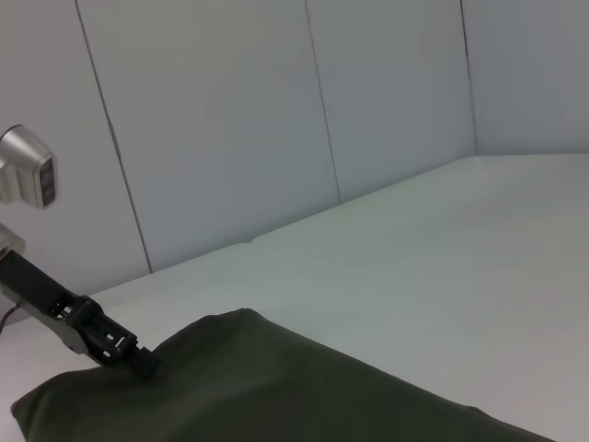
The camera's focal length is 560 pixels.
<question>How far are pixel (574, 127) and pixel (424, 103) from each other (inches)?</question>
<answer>11.1</answer>
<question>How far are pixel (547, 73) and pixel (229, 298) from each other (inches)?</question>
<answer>29.8</answer>
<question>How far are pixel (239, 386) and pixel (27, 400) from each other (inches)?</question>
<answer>7.2</answer>
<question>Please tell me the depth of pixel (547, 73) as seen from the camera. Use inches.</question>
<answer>41.2</answer>
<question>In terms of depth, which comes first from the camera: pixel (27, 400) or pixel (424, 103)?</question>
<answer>pixel (27, 400)</answer>
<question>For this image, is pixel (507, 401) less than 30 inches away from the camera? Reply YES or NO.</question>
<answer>YES</answer>
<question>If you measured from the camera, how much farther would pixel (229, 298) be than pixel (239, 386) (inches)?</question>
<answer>8.7</answer>
